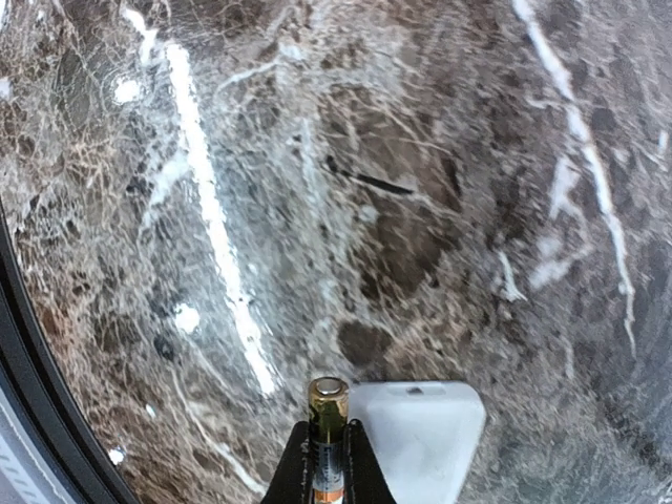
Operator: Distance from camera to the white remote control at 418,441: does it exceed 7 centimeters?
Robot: Yep
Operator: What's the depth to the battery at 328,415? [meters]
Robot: ~0.085 meters
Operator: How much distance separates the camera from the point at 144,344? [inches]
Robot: ~4.5 inches
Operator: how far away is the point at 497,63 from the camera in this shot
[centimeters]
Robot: ~8.9 centimeters
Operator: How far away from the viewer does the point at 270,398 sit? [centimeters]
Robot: ~11.7 centimeters
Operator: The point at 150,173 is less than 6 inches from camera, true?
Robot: Yep
